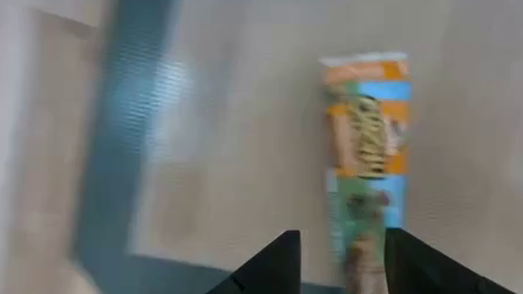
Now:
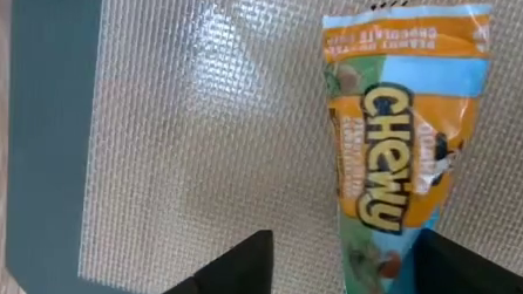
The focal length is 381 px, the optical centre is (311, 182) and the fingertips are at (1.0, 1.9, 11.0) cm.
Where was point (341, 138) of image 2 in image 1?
[338, 130]
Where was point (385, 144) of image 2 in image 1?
[368, 129]
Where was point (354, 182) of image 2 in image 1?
[349, 155]
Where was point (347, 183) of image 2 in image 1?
[345, 157]
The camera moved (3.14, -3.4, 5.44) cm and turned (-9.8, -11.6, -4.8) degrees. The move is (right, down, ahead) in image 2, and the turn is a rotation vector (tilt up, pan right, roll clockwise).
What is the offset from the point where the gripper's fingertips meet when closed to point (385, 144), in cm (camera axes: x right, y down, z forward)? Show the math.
Match in image 1: (368, 129)
Lens distortion: small
With the camera's turn undone = (368, 129) rotated by (9.8, 11.6, 4.8) degrees = (462, 64)
Shift in y = 64 - 144 = -80 px
Pixels from centre = 64 - 182 = -118 px
Depth = (focal length · move down - pixels from centre · move ahead) / shift = (381 · (-3.4) - (-118) · 5.44) / (-80) = (-1295.4 - (-641.92)) / (-80) = -653.48 / (-80) = 8.2 cm
Right of the camera = (x - centre x) · depth / focal length = (385 - 311) · 8.2 / 381 = 1.6 cm
Down from the camera = (y - centre y) · depth / focal length = (144 - 182) · 8.2 / 381 = -0.8 cm
Offset = (right, down, depth) - fingertips = (1.6, -0.8, 8.2) - (1.0, 1.9, 11.0) = (0.6, -2.7, -2.8) cm
Between the fingers? no
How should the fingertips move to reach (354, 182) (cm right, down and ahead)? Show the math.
Match in image 1: (349, 155)
Lens distortion: small
With the camera's turn undone = (349, 155) rotated by (9.8, 11.6, 4.8) degrees = (437, 92)
Shift in y = 92 - 182 = -90 px
Pixels from centre = 92 - 182 = -90 px
Depth = (focal length · move down - pixels from centre · move ahead) / shift = (381 · (-3.4) - (-90) · 5.44) / (-90) = (-1295.4 - (-489.6)) / (-90) = -805.8 / (-90) = 9.0 cm
Right of the camera = (x - centre x) · depth / focal length = (354 - 311) · 9.0 / 381 = 1.0 cm
Down from the camera = (y - centre y) · depth / focal length = (182 - 182) · 9.0 / 381 = 0.0 cm
Offset = (right, down, depth) - fingertips = (1.0, 0.0, 9.0) - (1.0, 1.9, 11.0) = (0.0, -1.9, -2.0) cm
Between the fingers? no
